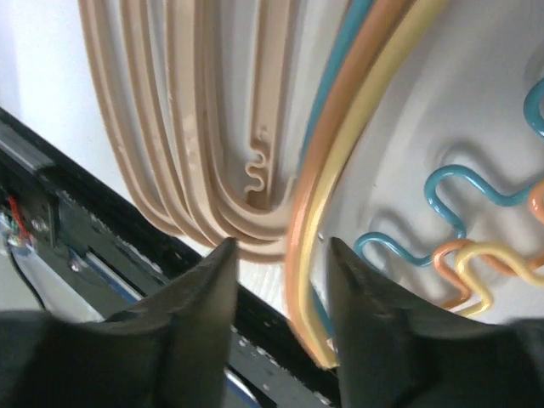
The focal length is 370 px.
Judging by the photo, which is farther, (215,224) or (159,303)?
(215,224)

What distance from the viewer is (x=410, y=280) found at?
0.182m

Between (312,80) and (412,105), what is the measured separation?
0.160ft

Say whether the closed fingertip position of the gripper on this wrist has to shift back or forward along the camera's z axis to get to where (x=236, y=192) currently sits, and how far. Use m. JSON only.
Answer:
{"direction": "forward", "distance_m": 0.067}

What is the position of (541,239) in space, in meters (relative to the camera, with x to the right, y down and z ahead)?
(0.110, 0.014, 0.143)

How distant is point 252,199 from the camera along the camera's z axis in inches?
8.39

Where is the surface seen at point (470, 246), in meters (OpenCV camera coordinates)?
(0.088, 0.019, 0.158)

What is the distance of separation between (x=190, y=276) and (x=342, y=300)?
42 mm

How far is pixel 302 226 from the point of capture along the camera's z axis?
0.533 feet

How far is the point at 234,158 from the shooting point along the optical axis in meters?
0.211

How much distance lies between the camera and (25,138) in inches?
14.72

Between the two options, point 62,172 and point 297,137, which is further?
point 62,172

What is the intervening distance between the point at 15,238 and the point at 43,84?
20.6cm

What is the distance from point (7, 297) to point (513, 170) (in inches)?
26.26

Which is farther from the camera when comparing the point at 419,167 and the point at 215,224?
the point at 215,224

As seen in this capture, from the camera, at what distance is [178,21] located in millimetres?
166

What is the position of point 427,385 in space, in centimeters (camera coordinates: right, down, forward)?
(2.2, 2.5, 5.0)

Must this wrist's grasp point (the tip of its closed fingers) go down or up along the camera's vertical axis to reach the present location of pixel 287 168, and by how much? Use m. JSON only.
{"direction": "up", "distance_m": 0.036}

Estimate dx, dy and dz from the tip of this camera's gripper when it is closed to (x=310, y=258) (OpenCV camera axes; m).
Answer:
(0.014, 0.009, 0.022)

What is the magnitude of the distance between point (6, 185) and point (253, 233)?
1.044ft

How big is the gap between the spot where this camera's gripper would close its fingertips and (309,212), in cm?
2.0

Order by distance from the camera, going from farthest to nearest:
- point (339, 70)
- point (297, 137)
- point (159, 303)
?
1. point (297, 137)
2. point (339, 70)
3. point (159, 303)

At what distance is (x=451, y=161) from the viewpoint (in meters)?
0.153

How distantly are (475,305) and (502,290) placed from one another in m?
0.015

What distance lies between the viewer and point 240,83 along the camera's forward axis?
0.631 ft

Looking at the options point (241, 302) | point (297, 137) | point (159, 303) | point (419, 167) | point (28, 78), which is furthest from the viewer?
point (28, 78)

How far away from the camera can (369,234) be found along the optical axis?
185 mm
